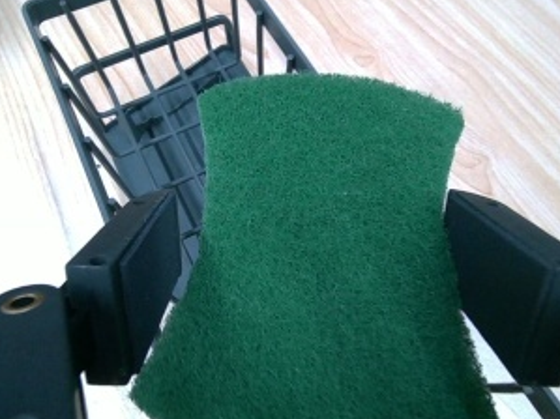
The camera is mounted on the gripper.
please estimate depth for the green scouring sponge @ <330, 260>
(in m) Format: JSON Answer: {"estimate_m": 0.080}
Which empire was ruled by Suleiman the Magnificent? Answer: The Ottoman Empire
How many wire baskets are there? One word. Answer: One
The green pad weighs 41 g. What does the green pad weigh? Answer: The green pad weighs 41 g.
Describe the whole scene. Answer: A gripper with two black jaws holds a green, rough-textured pad in the foreground. Behind it, a dark wire basket sits on a light wood-grain surface.
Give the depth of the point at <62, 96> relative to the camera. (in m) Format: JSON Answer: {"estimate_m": 0.150}
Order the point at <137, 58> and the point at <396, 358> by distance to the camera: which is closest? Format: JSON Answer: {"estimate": "point at <396, 358>"}
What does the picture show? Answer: It shows a green scouring pad between black gripper jaws, with a dark wire basket on a pale wooden surface behind it.
